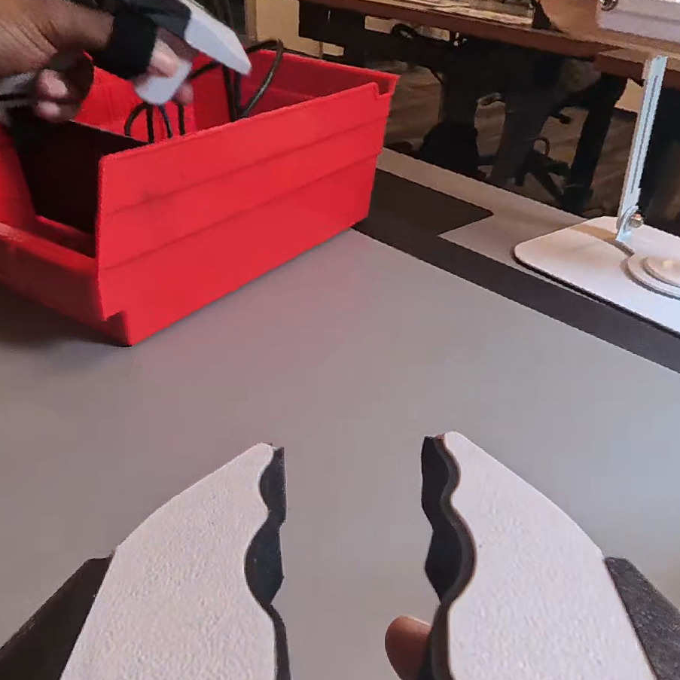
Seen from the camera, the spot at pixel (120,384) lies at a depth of 33.0 cm.
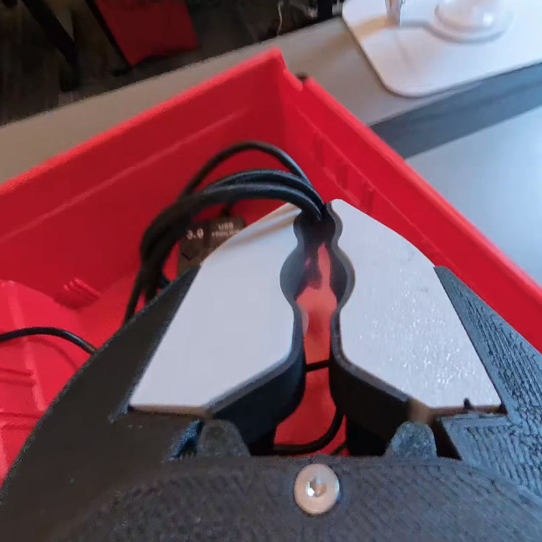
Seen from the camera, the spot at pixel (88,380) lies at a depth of 7.5 cm.
